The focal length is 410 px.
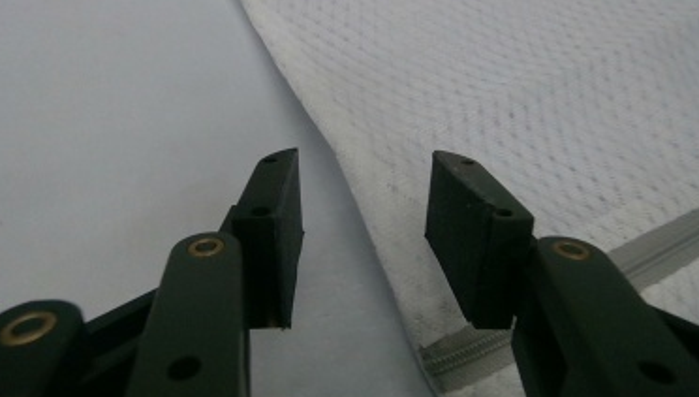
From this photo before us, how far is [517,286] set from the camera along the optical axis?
79mm

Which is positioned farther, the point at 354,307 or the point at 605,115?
the point at 605,115

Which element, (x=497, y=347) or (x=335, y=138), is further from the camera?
(x=335, y=138)

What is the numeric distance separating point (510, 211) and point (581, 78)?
0.366 feet

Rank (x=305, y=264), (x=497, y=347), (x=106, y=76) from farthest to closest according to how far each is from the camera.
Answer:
(x=106, y=76), (x=305, y=264), (x=497, y=347)

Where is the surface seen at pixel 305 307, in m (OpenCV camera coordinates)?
(-0.013, 0.031, 0.117)

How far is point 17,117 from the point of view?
0.459 feet

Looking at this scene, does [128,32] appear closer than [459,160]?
No

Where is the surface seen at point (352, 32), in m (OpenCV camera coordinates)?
(0.001, -0.067, 0.165)

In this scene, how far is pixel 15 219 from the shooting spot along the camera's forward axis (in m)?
0.123

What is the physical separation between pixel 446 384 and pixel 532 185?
6.5 centimetres

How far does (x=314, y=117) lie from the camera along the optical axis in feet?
0.475

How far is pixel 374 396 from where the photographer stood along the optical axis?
0.108m

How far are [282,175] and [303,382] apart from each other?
0.057m

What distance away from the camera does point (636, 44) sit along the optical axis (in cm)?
16.7

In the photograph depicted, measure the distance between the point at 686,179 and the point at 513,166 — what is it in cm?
6.4

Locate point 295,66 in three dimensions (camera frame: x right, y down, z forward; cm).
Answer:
(-2.1, -5.1, 15.7)

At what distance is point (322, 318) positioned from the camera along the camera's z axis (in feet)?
0.380

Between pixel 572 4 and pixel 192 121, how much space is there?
168 mm

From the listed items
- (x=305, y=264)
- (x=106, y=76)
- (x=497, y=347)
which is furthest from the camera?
(x=106, y=76)

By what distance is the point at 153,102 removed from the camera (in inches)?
5.78

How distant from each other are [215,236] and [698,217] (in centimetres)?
15.1

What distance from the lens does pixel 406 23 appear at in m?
0.168
